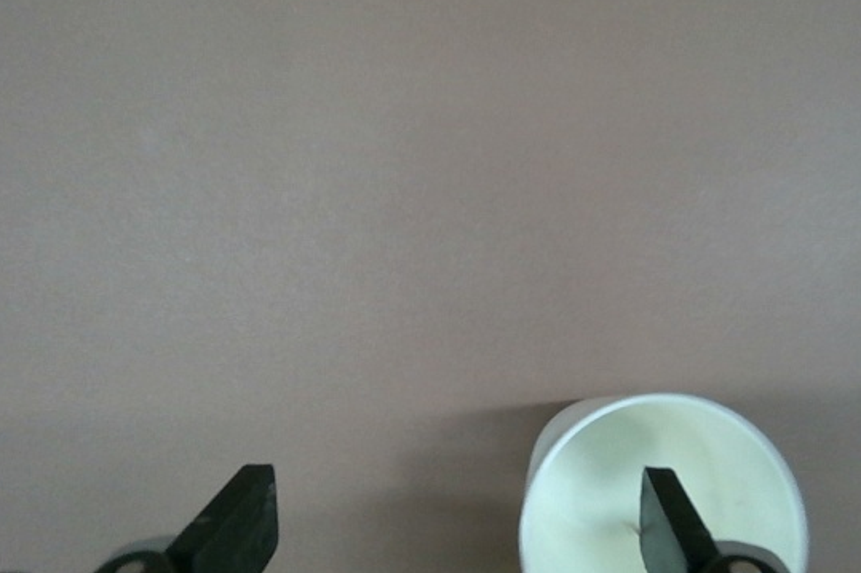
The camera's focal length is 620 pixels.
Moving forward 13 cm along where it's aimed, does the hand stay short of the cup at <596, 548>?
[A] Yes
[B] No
[B]
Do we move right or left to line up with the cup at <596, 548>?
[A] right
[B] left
[A]
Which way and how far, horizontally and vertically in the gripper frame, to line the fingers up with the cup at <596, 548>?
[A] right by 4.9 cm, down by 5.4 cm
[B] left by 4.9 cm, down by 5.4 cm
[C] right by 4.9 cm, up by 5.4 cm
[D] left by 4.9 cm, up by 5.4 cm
[A]
